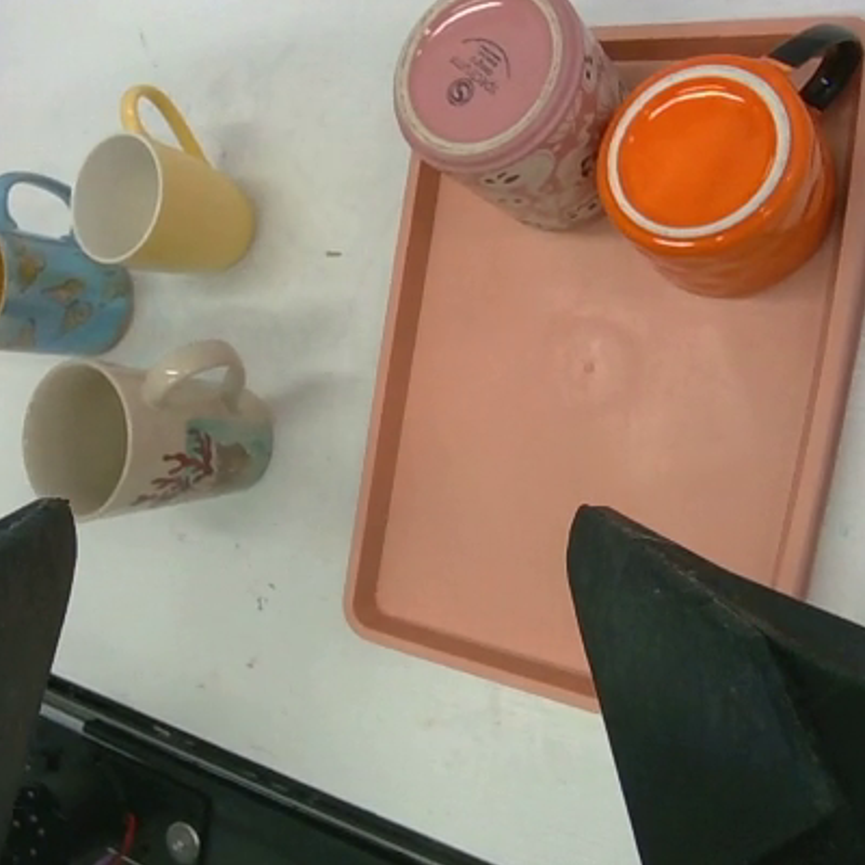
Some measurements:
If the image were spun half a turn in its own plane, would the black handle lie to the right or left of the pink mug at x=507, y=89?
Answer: left
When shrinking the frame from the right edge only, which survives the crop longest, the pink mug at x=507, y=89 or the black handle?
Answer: the pink mug
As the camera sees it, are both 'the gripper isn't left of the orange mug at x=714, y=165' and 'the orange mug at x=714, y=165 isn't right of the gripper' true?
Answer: no
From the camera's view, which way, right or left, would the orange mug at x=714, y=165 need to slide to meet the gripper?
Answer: left
